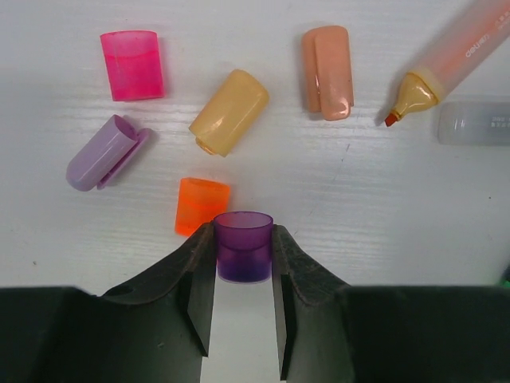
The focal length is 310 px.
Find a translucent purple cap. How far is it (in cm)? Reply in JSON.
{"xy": [243, 255], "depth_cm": 14.7}
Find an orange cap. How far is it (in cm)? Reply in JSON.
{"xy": [201, 206], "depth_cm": 16.9}
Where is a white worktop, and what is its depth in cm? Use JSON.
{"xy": [375, 216], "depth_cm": 18.5}
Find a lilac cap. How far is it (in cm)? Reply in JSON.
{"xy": [101, 153], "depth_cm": 15.3}
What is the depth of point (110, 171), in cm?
16.3
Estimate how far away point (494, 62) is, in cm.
16.7
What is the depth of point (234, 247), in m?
0.15
